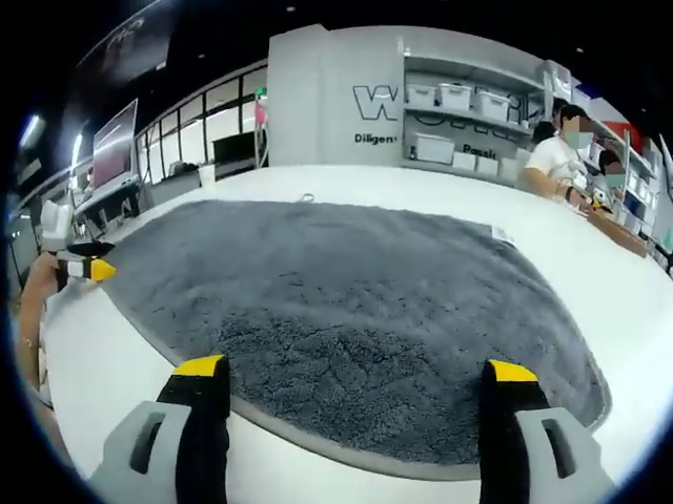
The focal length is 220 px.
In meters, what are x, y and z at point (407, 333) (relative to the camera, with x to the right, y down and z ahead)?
(0.038, 0.046, 0.136)

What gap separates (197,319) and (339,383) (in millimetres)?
120

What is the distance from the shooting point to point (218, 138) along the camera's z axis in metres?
3.22

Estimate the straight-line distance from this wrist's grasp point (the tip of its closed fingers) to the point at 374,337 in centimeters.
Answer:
1.2

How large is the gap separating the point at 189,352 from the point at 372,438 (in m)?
0.12

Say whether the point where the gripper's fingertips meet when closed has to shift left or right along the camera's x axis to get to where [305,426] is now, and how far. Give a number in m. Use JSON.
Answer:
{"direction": "left", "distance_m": 0.032}

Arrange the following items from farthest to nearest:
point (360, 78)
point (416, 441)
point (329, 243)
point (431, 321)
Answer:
point (360, 78) → point (329, 243) → point (431, 321) → point (416, 441)

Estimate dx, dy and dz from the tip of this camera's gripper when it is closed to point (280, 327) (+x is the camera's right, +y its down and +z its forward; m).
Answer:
(-0.057, -0.011, 0.014)

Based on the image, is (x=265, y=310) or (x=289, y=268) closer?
(x=265, y=310)

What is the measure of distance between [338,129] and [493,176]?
72.52 inches

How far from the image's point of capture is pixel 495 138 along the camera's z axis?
1.88m

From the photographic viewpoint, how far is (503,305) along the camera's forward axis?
0.15m

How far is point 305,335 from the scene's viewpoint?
0.14 metres

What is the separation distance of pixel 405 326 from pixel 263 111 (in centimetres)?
296.0

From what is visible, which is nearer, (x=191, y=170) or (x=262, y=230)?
(x=262, y=230)

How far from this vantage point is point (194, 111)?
2.99 metres

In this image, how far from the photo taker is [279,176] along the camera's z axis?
0.76 metres

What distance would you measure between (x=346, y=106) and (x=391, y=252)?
268.7 centimetres

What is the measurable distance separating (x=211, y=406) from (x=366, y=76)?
9.653 feet

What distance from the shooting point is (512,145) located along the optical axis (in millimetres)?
1845

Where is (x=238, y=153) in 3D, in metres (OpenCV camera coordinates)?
(-1.769, -1.746, 2.968)

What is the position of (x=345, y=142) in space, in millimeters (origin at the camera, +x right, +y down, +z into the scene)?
(-32, -1450, 2420)

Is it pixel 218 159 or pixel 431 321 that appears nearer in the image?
pixel 431 321

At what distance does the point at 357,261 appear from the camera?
0.21 metres

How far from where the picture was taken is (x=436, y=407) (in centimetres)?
8.9

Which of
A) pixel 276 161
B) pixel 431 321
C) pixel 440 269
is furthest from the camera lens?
pixel 276 161

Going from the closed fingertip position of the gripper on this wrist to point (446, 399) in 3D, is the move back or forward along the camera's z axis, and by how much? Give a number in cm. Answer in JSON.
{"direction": "back", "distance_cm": 3.5}
